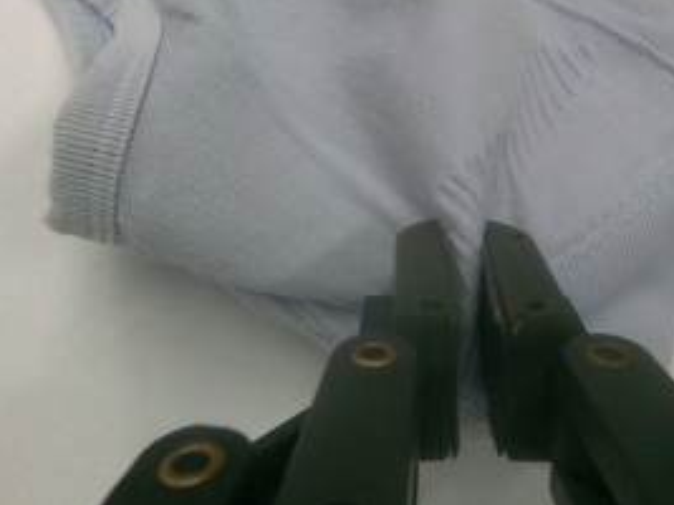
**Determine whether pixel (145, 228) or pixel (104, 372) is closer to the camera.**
pixel (145, 228)

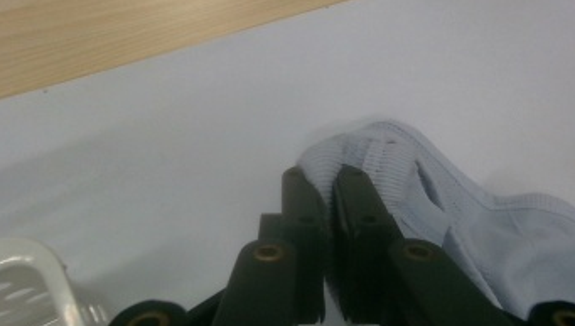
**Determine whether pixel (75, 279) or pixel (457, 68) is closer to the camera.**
pixel (75, 279)

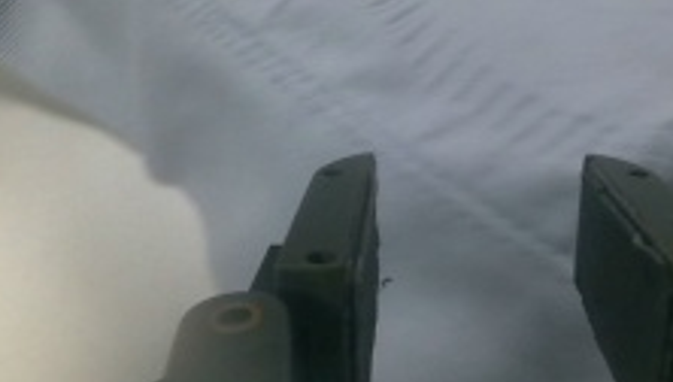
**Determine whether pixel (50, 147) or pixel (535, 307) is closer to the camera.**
pixel (535, 307)

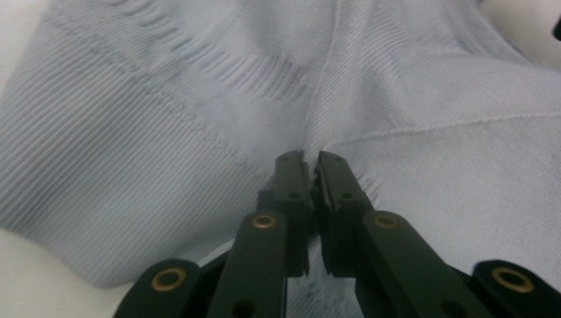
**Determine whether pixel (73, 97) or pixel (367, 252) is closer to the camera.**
pixel (367, 252)

